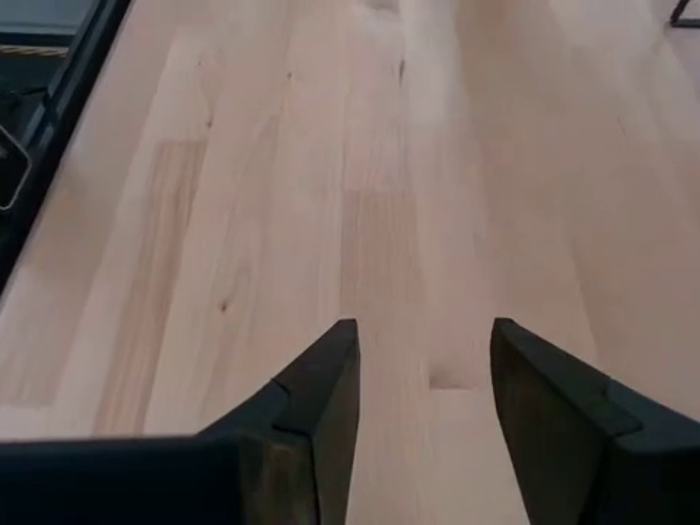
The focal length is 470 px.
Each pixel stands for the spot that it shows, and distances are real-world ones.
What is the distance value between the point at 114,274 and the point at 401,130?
8.22 inches

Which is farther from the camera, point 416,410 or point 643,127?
point 643,127

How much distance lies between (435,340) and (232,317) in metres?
0.11

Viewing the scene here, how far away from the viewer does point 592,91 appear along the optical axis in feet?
1.19

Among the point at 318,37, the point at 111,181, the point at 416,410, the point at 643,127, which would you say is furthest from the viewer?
the point at 318,37

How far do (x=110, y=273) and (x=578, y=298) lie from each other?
27.1 centimetres

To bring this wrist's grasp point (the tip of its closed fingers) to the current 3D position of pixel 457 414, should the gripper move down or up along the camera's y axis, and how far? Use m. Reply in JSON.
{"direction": "down", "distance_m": 0.058}

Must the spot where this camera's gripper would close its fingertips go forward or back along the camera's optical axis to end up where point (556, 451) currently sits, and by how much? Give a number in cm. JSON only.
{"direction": "back", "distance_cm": 3.4}

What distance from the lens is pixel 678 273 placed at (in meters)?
0.28

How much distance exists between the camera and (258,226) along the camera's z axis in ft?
0.97

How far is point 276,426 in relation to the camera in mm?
61

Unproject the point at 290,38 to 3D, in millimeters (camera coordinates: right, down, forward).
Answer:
(-48, -186, 395)

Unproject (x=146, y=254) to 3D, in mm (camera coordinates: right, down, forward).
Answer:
(-119, -5, 285)

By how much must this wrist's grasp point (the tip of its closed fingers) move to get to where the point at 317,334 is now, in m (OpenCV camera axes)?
(-0.034, 0.020, 0.149)

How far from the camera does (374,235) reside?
0.29 metres

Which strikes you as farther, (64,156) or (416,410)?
(64,156)

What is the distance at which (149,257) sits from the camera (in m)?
0.28

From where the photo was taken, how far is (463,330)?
258 millimetres

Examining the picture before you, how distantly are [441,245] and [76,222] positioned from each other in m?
0.22

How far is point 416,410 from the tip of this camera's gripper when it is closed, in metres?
0.14

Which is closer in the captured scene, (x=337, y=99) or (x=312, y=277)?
(x=312, y=277)

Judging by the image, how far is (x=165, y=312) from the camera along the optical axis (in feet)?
0.87

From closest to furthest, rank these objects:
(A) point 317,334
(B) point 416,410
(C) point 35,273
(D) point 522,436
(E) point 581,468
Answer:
(E) point 581,468 < (D) point 522,436 < (B) point 416,410 < (A) point 317,334 < (C) point 35,273

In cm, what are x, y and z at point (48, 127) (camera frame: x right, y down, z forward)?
(-20.7, -9.3, 33.6)

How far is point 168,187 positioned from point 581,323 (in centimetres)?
26.6

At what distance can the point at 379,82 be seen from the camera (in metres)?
0.37

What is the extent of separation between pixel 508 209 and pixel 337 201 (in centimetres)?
11.0
